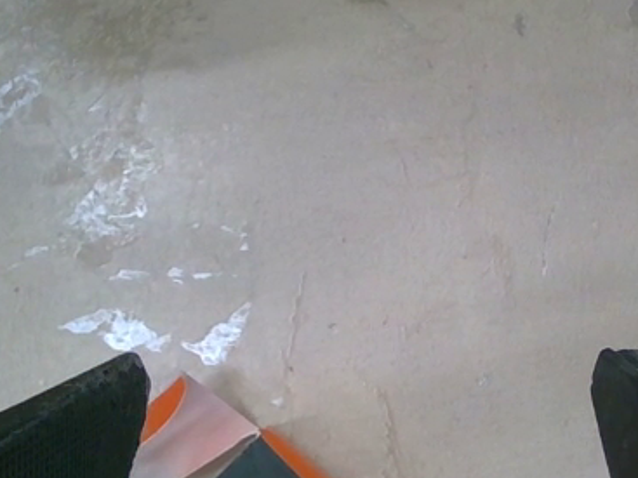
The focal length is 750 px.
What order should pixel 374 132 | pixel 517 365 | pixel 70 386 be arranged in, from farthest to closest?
pixel 374 132
pixel 517 365
pixel 70 386

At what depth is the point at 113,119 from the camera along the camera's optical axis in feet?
1.089

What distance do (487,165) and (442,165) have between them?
20 mm

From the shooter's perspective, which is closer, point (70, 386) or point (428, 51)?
point (70, 386)

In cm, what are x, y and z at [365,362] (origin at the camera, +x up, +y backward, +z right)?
(-5.1, -30.9, 2.0)

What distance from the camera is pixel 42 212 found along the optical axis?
0.326 m

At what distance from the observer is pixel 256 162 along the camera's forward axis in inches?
12.84

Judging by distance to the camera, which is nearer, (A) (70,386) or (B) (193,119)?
(A) (70,386)

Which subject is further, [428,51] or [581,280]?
[428,51]

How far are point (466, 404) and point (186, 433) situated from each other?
0.364 ft

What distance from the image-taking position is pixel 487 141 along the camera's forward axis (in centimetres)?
32.3

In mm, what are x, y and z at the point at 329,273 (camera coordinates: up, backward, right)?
(-15, -316, 6)

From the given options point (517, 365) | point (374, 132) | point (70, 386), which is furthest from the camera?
point (374, 132)

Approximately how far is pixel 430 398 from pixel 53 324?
6.12 inches

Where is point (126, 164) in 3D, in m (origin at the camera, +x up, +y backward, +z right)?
(0.031, -0.328, -0.079)

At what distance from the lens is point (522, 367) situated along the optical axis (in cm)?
30.6

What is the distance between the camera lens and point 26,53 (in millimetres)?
339

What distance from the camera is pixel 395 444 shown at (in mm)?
303

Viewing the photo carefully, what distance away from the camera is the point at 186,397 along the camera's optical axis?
0.276 m

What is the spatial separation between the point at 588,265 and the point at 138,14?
22.5 cm

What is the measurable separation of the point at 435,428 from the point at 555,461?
2.04 inches

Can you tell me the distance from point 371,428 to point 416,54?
0.536 ft

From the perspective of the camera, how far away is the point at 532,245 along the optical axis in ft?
1.032
